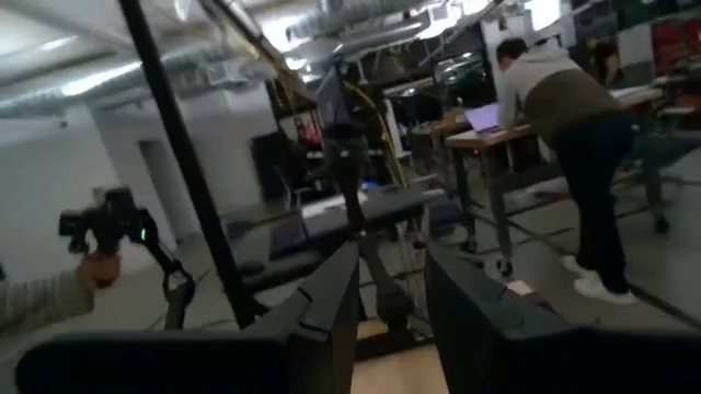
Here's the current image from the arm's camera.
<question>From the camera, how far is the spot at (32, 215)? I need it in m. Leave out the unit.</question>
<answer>4.140</answer>
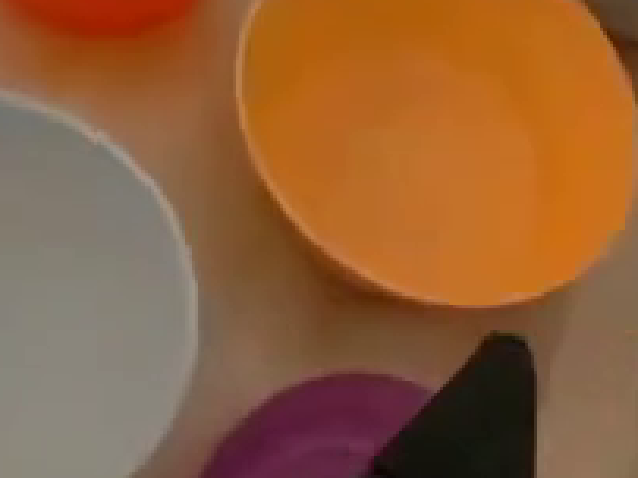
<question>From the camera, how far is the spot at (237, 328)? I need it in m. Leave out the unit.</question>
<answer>0.421</answer>
